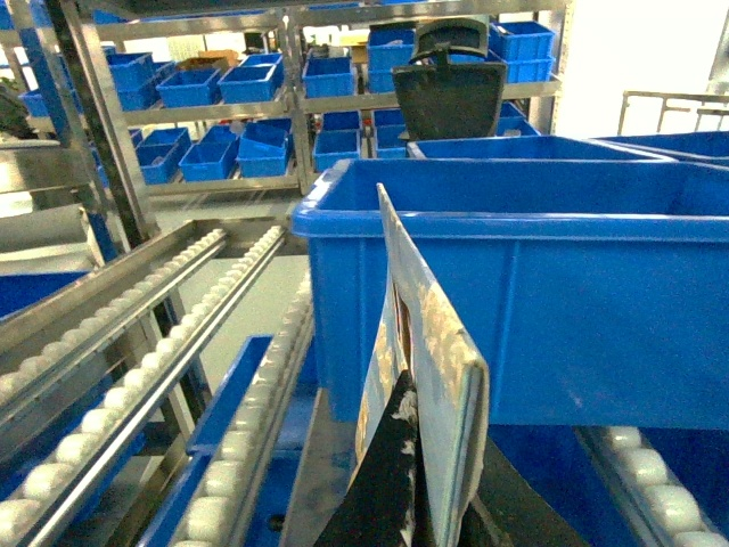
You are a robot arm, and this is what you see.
Work out how far the spot at pixel 568,366 is from the camera's viewpoint.
=> 340 millimetres.
What distance is the spot at pixel 555,362 from the camera at?
=> 339 millimetres.
Of the two, the spot at pixel 630,370 and the spot at pixel 81,70, which is closest to the camera?
=> The spot at pixel 630,370.
Report the depth difference of the spot at pixel 57,21 with respect to the spot at pixel 342,227.
=> 468 millimetres.
